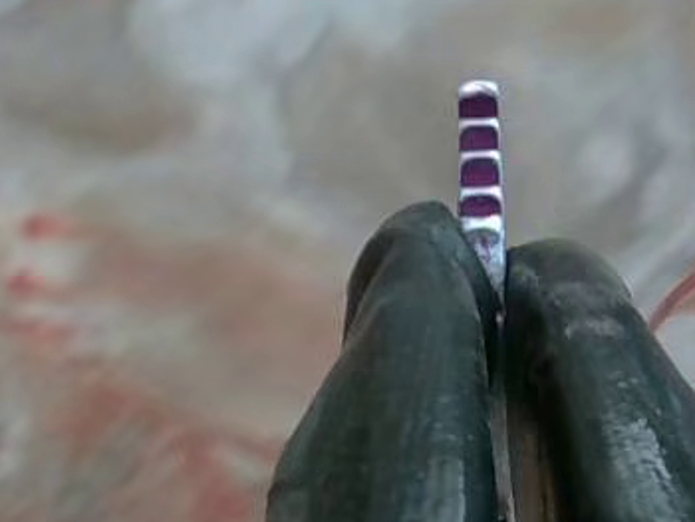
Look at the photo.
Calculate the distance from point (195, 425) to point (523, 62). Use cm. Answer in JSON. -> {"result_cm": 18.8}
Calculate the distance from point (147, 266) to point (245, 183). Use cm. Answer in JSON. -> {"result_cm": 4.6}
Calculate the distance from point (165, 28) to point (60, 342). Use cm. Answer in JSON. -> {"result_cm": 12.0}
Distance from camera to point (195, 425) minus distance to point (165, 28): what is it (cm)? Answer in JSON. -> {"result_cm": 8.1}
